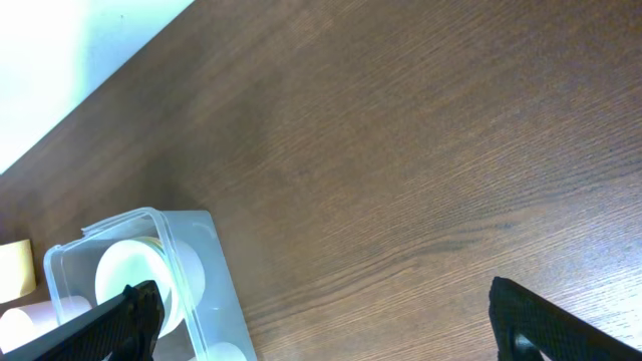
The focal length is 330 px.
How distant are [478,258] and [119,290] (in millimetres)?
402

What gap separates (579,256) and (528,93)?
6.04 inches

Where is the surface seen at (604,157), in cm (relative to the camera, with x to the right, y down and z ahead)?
(25.0, -1.9, 28.1)

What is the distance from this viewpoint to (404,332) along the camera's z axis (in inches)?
13.29

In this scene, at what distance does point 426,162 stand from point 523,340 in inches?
10.40

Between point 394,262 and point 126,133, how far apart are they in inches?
16.18

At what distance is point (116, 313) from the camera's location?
2.96 inches

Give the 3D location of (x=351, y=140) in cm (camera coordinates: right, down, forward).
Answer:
(3.7, -4.2, 35.8)

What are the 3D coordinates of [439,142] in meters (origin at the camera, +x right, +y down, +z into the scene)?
(0.122, -0.037, 0.327)

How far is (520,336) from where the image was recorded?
0.263 feet

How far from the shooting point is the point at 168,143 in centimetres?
44.5

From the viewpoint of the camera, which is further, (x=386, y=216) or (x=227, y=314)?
(x=227, y=314)

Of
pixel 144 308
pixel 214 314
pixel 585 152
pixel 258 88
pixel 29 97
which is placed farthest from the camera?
pixel 29 97

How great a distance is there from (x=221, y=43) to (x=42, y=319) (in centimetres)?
43.2

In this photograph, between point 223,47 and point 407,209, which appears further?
point 223,47

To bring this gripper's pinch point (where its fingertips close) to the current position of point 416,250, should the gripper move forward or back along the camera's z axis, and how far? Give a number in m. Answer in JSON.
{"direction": "forward", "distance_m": 0.239}

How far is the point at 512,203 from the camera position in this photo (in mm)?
305

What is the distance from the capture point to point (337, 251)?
14.27 inches

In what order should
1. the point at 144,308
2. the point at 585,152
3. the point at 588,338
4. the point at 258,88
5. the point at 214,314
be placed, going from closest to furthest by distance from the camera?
the point at 588,338 → the point at 144,308 → the point at 585,152 → the point at 214,314 → the point at 258,88

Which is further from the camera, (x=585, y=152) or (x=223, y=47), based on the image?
(x=223, y=47)

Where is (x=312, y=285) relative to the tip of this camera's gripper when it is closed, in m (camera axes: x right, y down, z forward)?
(-0.006, 0.087, 0.277)

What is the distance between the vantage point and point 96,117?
49.2 centimetres

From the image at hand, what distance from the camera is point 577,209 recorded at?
28.8 cm

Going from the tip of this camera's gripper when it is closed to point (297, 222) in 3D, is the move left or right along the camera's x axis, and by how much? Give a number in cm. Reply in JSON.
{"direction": "left", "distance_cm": 2.4}

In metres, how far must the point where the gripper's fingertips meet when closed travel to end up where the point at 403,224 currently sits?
0.260

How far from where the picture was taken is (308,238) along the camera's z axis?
374mm

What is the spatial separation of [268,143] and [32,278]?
0.486 meters
